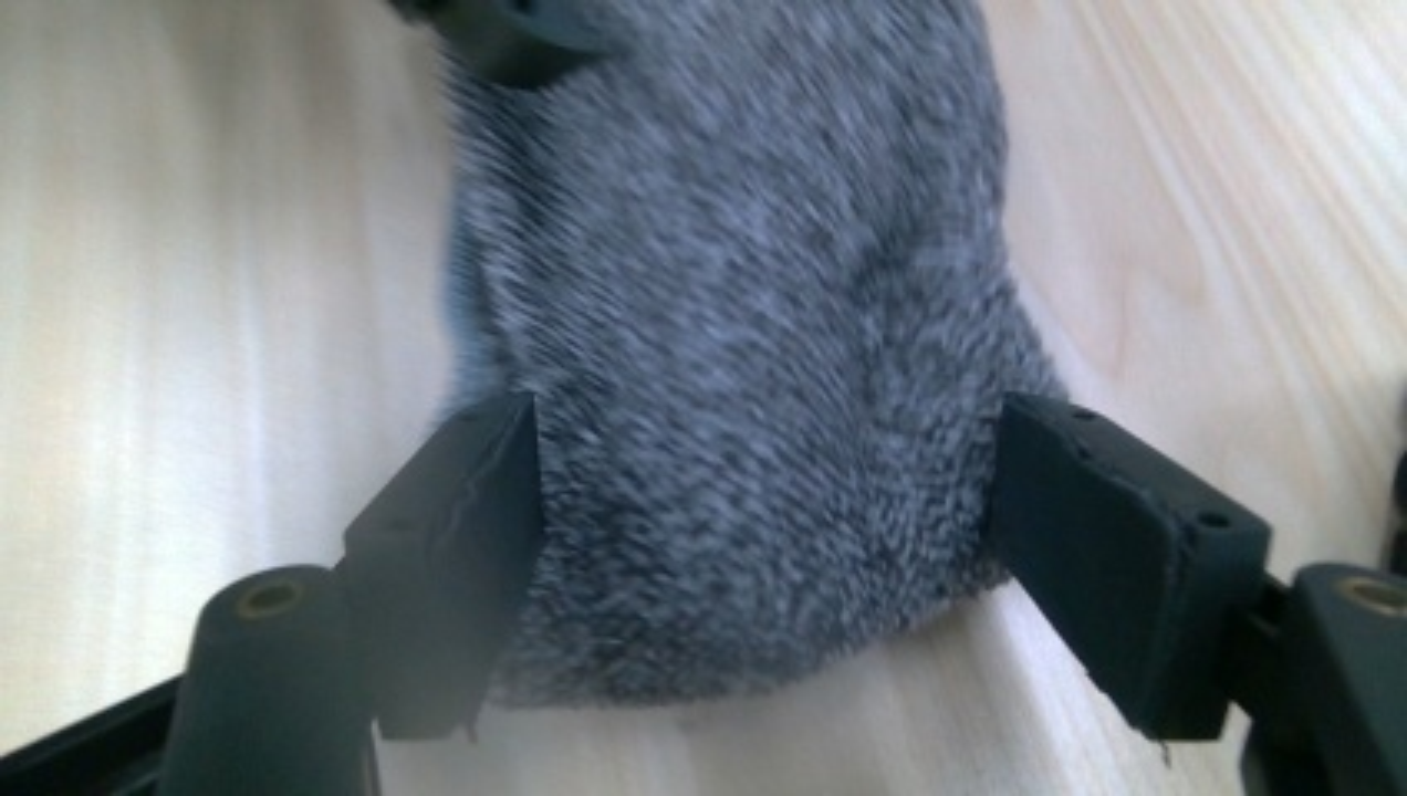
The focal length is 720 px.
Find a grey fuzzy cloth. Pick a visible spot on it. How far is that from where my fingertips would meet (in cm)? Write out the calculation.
Where the fingertips would meet: pixel (759, 439), depth ≈ 11.2 cm
Grey fuzzy cloth: pixel (735, 290), depth ≈ 9.4 cm
Forward = object depth - fingertip depth = 9.4 - 11.2 = -1.8 cm
Right of the fingertips ≈ -0.5 cm
Down from the fingertips ≈ -2.1 cm
Total distance = √(forward² + right² + down²) = √((-1.8)² + (-0.5)² + (-2.1)²) = 2.8 cm
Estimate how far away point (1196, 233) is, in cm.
13.8
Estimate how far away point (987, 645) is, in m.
0.115
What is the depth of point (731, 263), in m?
0.095
